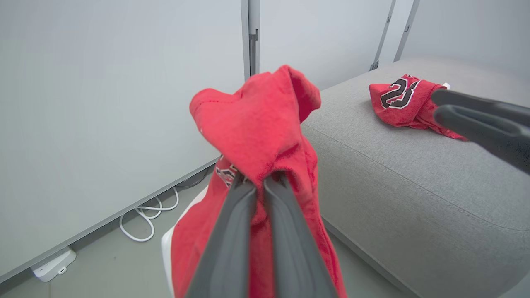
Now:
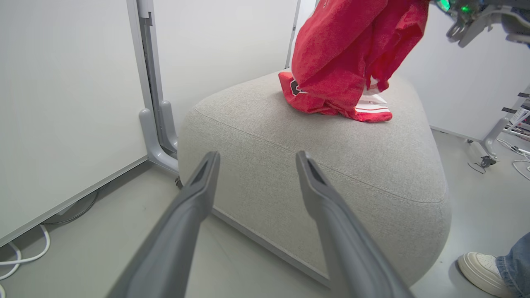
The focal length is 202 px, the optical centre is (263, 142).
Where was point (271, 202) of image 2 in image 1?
[350, 200]
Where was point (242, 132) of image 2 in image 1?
[330, 138]
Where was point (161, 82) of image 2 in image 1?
hidden
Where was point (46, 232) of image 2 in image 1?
[176, 192]
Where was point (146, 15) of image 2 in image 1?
[254, 32]
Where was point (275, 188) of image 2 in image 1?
[355, 190]
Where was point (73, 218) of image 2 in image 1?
[192, 185]
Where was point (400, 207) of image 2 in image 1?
[478, 227]
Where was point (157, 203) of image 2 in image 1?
hidden
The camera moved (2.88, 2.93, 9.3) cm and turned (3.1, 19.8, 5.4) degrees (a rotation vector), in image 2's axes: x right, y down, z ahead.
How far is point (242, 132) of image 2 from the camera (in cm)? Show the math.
Same point in image 1: (330, 138)
Lens distortion: small
Corrected for the turn = (330, 138) rotated by (-3.1, -19.8, -5.4) degrees = (258, 146)
Parallax in x = 258 - 242 = 16 px
Pixels from centre = 258 - 263 = -5 px
Depth = (focal length * move right - pixels from centre * move ahead) / parallax = (202 * 2.88 - (-5) * 9.3) / 16 = (581.76 - (-46.5)) / 16 = 628.26 / 16 = 39.3 cm
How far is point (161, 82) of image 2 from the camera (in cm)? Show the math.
Same point in image 1: hidden, so can't triangulate
Depth by eye ~ 64.0 cm
